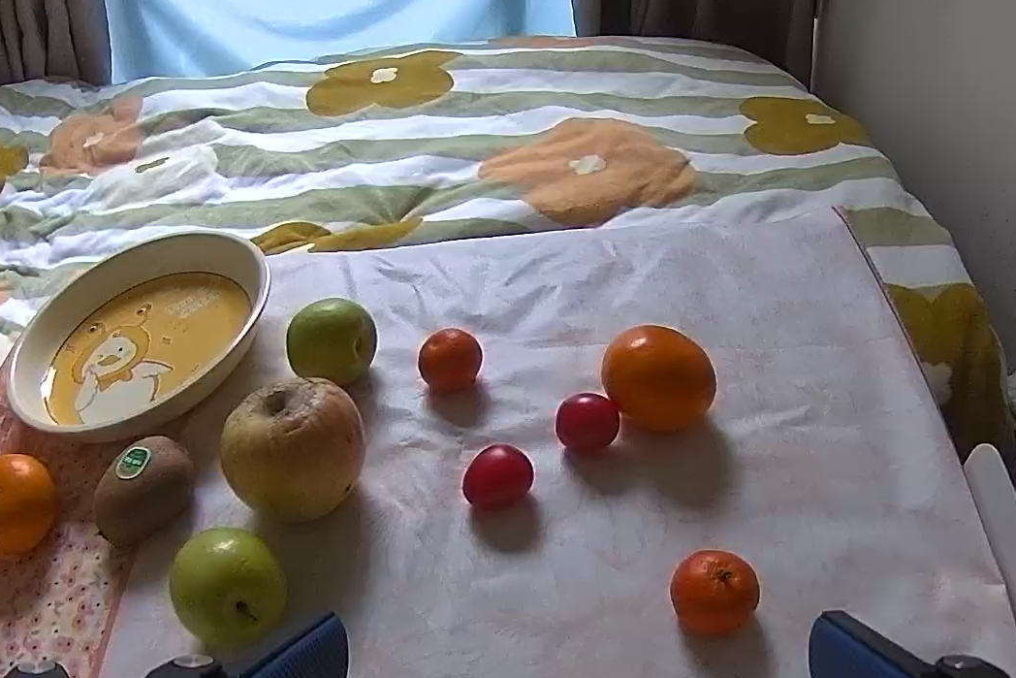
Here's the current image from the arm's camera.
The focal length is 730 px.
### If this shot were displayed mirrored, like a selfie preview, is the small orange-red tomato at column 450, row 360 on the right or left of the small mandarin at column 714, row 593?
right

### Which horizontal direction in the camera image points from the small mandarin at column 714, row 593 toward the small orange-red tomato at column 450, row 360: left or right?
left

